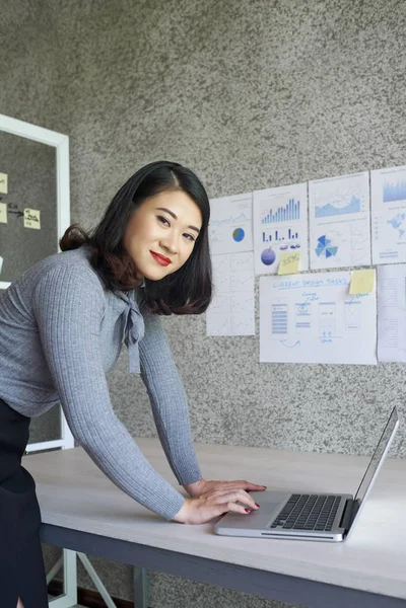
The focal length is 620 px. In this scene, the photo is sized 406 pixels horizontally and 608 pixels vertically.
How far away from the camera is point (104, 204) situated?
2.34 meters

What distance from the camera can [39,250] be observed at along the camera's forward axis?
232 cm

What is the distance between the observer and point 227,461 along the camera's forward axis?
1.66 m

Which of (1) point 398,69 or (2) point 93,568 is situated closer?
(1) point 398,69

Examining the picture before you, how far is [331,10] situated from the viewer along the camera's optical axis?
179 centimetres

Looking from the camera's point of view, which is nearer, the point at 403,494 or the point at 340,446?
the point at 403,494

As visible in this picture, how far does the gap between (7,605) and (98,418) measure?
1.20 feet

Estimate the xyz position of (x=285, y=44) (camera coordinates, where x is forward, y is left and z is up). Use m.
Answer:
(1.88, -0.25, 0.79)

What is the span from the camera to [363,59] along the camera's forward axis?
1.74 metres

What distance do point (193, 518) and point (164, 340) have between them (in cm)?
46

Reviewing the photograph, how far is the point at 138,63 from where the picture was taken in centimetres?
225

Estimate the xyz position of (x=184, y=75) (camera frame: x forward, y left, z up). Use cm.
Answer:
(212, 6, 78)

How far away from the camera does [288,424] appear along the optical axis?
1.85 meters

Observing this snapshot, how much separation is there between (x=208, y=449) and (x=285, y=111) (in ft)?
3.43

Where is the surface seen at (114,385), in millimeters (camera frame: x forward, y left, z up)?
(2303, 328, -302)

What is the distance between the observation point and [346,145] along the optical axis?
69.6 inches

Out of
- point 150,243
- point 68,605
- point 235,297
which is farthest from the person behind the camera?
point 68,605

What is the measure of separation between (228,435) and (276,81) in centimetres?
111

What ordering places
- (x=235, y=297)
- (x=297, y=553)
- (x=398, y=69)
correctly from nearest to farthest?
(x=297, y=553)
(x=398, y=69)
(x=235, y=297)

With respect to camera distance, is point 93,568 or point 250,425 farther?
point 93,568

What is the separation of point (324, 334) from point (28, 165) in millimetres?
1268

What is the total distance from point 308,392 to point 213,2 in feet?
4.26

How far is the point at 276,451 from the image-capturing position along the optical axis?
71.7 inches
